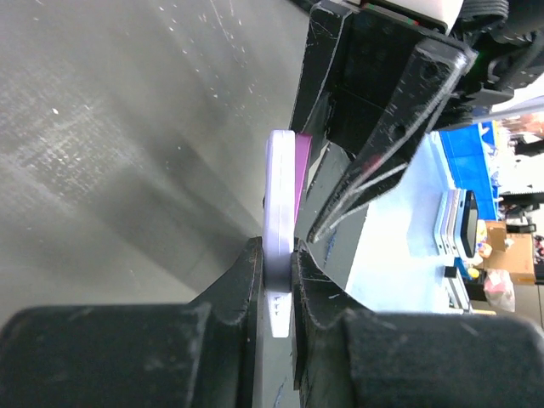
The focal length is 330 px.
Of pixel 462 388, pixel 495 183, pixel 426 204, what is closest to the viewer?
pixel 462 388

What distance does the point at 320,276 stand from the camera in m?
0.10

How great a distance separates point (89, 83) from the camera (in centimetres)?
17.5

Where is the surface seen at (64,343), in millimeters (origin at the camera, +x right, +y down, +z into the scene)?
(-21, 14, 33)

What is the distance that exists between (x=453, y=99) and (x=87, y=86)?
27.4cm

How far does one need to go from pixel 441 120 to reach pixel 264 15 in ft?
0.73

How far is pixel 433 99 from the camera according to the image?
0.16 m

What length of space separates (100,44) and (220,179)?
110 mm

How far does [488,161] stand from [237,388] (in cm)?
97.7

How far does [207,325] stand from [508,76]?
31.0 centimetres

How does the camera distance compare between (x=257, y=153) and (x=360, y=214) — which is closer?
(x=257, y=153)

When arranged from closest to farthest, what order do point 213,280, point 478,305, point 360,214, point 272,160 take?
point 272,160 < point 213,280 < point 360,214 < point 478,305

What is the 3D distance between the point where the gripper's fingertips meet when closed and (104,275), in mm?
99

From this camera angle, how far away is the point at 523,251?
12.820 feet

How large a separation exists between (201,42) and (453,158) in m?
0.78

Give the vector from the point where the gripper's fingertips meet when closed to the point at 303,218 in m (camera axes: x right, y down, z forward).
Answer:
(0.026, -0.005, 0.176)

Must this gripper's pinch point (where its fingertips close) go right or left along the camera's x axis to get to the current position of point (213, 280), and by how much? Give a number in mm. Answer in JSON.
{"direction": "left", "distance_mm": 45}

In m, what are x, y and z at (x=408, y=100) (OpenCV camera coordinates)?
(0.066, -0.052, 0.166)

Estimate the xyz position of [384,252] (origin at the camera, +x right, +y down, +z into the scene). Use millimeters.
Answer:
(158, 69, 484)

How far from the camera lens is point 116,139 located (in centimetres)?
18.6

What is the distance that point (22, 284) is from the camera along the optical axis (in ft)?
0.48

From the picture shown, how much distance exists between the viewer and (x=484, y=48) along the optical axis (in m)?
0.25

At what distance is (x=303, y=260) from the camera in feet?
0.37

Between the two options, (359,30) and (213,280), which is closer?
(359,30)

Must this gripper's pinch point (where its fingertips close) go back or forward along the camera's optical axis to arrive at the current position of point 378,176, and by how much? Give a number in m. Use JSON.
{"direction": "forward", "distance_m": 0.052}

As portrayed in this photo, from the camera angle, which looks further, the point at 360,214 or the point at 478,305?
the point at 478,305

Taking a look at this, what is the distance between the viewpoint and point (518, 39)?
217 mm
